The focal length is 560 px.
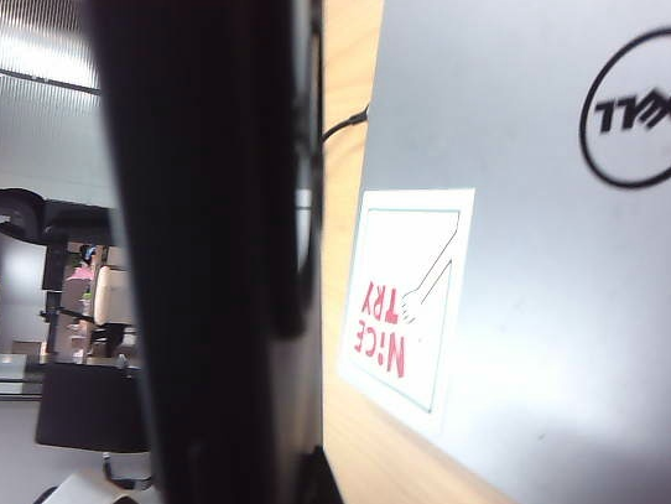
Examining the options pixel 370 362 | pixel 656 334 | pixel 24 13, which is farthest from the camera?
pixel 24 13

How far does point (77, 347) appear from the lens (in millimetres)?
4573

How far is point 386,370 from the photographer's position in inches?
9.64

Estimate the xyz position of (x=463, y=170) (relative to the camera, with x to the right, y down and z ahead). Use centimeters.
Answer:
(4.8, -3.0, 21.0)

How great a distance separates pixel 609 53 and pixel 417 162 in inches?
3.80

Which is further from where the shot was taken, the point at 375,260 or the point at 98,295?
the point at 98,295

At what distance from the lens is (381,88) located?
280 mm

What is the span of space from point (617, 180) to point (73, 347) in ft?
16.46

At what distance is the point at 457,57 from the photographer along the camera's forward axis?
0.22m

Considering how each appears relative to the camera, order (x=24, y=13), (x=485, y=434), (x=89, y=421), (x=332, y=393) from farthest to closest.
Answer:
(x=24, y=13)
(x=89, y=421)
(x=332, y=393)
(x=485, y=434)

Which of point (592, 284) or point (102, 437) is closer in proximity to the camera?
point (592, 284)

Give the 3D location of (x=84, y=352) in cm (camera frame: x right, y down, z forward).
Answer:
(-190.9, 76.4, 430.7)

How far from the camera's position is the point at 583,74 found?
0.532 ft

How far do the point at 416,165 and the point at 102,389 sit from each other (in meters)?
2.62

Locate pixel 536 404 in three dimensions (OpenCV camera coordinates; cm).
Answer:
(5.9, 4.5, 16.5)

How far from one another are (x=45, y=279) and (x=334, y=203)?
4.81m

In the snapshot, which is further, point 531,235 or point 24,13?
point 24,13

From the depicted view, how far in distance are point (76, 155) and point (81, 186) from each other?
233mm

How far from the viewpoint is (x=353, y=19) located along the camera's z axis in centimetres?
38.1

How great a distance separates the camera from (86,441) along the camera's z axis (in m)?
2.48

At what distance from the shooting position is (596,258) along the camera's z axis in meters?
0.15

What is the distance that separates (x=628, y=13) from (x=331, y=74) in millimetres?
277

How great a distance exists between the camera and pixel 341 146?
374mm
